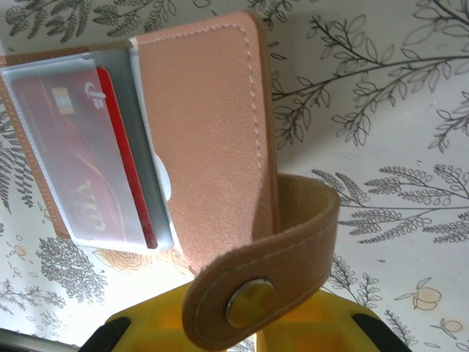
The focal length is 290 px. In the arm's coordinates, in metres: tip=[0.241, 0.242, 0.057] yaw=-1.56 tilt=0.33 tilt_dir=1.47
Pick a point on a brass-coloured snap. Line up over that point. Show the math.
Brass-coloured snap: at (248, 303)
Spot straight below the gripper: (270, 214)
Offset right in the image ≈ 0.011 m (measured in the arm's xy plane; from this camera angle, the point appears left of the landing spot)
Offset up in the image ≈ 0.025 m (measured in the arm's xy plane; from this camera angle, the point appears below the landing spot)
Image right, in the arm's axes = (cos(yaw), sin(yaw)) = (cos(-1.56), sin(-1.56)) = (0.011, -1.000)
Image up, in the arm's axes = (-sin(yaw), cos(yaw)) = (1.000, 0.011)
Move = offset right * image right + offset up * image up = 0.011 * (0.011, -1.000) + 0.025 * (1.000, 0.011) = (0.025, -0.011) m
Target = tip + move = (0.241, 0.242) + (0.025, -0.011) = (0.266, 0.231) m
Length of the move = sqrt(0.025^2 + (-0.011)^2) = 0.027 m
Lined up to begin with (within 0.02 m)? 0.027 >= 0.02, so no
